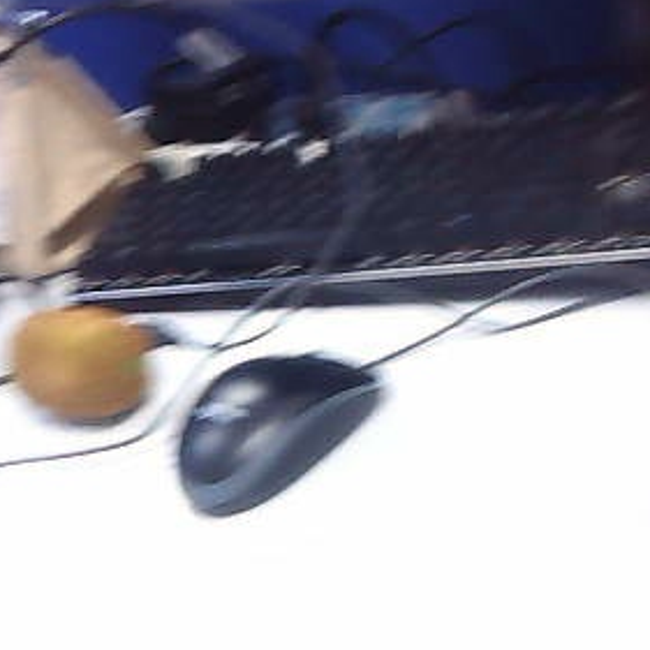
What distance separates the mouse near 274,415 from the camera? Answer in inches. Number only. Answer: 16.6
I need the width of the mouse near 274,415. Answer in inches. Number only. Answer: 2.2
